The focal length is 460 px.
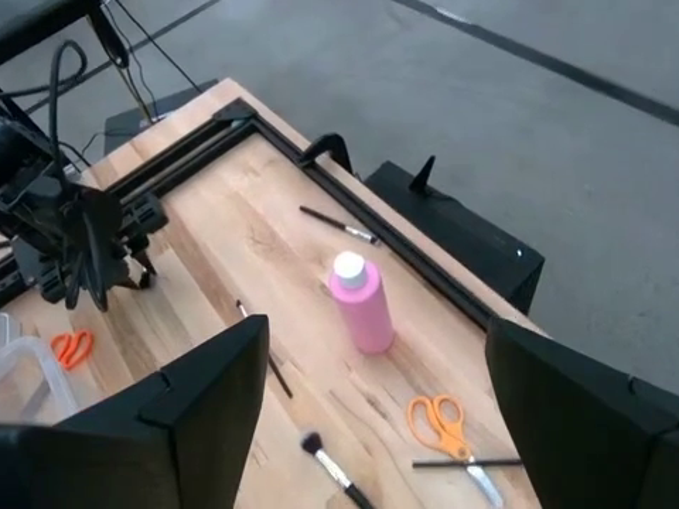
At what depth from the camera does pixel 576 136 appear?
5.840ft

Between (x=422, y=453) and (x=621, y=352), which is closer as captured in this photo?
(x=422, y=453)

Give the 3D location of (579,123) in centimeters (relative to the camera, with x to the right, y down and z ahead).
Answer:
(94.6, -51.7, 181.2)

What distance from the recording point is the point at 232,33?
2.686 meters

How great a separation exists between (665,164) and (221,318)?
1720 mm

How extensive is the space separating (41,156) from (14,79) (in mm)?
2968

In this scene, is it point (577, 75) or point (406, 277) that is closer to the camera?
point (406, 277)

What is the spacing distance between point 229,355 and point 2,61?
3.761 ft

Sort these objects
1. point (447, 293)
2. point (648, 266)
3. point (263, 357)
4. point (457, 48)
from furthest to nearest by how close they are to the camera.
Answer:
point (457, 48) → point (648, 266) → point (447, 293) → point (263, 357)

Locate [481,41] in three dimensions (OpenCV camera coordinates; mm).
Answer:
(683, -1025, 2209)

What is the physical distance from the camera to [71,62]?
8.297 feet

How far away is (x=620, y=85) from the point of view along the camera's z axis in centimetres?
188.0

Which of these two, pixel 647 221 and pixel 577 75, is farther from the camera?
pixel 577 75

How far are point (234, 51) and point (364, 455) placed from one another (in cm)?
256.9

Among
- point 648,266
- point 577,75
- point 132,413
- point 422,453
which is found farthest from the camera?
point 577,75

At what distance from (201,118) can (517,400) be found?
0.838 m

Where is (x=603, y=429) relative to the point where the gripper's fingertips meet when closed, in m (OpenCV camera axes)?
(0.028, 0.006, -0.043)

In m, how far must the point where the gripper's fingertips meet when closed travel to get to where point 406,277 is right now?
0.476

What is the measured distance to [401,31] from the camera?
237.6 cm

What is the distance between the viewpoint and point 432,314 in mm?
546

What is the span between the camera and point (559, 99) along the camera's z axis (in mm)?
1905

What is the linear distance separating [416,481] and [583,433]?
43.3 cm

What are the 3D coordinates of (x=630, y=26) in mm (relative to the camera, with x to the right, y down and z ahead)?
(1307, -1028, 2062)

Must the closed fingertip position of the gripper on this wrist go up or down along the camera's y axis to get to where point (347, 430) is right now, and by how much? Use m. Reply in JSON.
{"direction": "down", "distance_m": 0.171}

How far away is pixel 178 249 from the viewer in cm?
68.0

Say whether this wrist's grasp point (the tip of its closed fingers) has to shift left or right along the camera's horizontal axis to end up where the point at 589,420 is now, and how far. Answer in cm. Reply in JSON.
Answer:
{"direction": "right", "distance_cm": 2.8}

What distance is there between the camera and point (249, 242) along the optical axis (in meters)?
0.660
